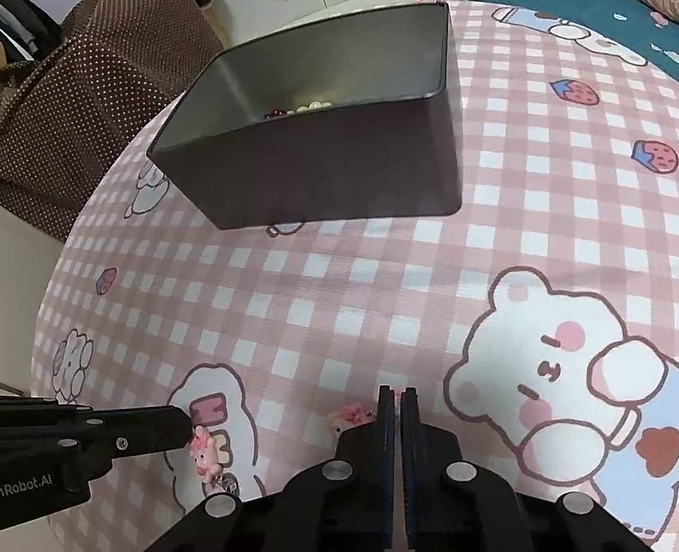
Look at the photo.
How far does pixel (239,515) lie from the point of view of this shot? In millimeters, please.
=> 65 mm
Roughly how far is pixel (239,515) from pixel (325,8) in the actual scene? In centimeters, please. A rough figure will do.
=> 148 cm
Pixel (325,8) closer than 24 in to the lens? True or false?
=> false
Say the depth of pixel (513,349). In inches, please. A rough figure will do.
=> 5 in
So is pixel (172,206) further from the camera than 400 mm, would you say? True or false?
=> false
